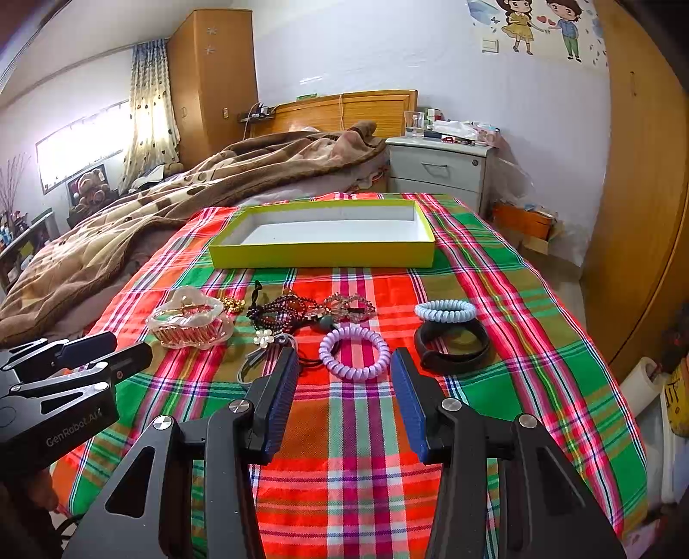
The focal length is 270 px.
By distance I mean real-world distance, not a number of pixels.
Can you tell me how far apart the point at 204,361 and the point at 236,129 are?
88.29 inches

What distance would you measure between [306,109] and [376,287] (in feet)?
5.779

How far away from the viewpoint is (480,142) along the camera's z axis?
2.824 feet

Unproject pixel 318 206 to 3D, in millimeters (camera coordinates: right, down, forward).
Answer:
(-40, -135, 418)

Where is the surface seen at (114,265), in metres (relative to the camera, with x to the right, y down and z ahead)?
(-0.538, -0.055, 0.452)

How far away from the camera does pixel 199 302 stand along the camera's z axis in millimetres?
219

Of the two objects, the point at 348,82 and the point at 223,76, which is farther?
the point at 223,76

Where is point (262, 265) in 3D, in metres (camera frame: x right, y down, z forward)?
(-0.098, -0.029, 0.315)

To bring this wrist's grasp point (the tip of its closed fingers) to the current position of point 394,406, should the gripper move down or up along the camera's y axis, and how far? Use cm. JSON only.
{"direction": "down", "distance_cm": 4.3}

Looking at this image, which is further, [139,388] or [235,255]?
[235,255]

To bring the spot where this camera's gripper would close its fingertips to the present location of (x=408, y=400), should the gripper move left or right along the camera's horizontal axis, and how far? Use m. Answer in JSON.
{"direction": "right", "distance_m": 0.022}

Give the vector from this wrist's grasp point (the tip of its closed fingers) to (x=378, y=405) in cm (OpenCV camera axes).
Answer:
(2.3, 4.2, 3.6)

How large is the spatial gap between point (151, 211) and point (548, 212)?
1.743 m

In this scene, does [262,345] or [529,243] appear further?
[529,243]

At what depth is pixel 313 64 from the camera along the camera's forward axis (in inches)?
54.32

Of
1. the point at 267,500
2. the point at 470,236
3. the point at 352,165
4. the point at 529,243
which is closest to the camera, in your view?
the point at 267,500

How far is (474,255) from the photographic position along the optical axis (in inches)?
12.29

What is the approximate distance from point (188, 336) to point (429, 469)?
0.217 m

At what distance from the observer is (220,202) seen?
641 millimetres

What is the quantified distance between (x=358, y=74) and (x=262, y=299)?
1.698 meters

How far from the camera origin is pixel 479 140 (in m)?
0.874

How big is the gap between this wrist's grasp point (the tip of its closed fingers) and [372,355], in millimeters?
79

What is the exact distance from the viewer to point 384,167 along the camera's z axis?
1076 millimetres

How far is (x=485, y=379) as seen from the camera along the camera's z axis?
17.0cm

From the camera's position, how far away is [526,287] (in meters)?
0.252

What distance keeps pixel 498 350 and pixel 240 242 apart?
1.203 ft

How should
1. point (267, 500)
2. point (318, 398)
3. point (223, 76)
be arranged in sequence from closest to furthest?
1. point (267, 500)
2. point (318, 398)
3. point (223, 76)
